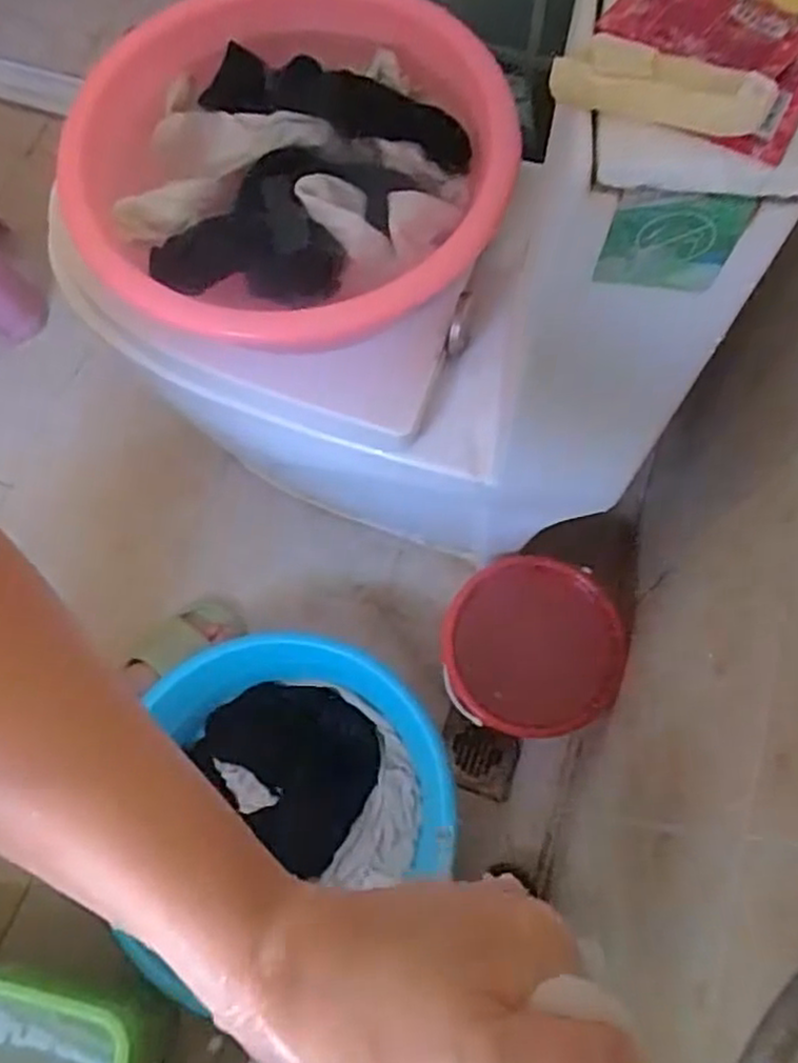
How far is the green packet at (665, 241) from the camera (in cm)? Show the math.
Edge pixels: (593, 281), (758, 201)
Actual size ≈ 9.4 cm
Size in pixels = √((758 - 593)² + (281 - 201)²) = 183 px
Focal length ≈ 740 px
Distance from the camera = focal length × actual size / size in pixels = 740 × 9.4 / 183 = 38.0 cm
